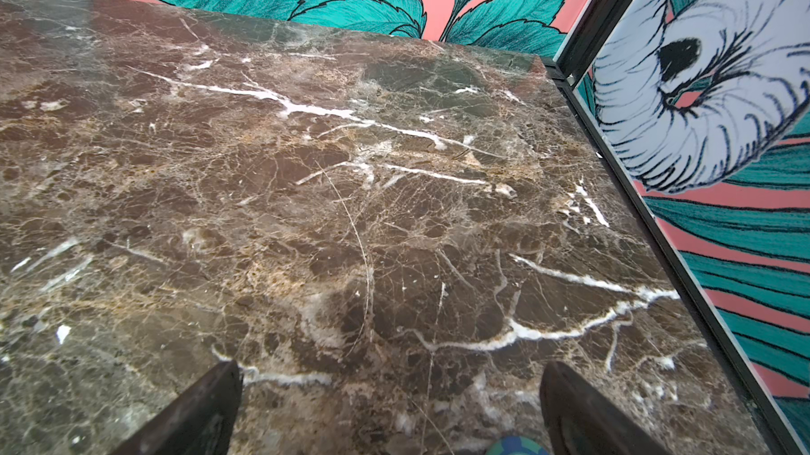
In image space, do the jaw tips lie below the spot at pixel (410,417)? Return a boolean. False.
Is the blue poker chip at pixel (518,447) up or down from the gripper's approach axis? Down.
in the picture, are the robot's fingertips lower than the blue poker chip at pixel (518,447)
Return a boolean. False.
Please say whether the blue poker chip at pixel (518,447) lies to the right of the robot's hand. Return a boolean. True
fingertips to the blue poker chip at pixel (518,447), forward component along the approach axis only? Roughly 1.6 centimetres.
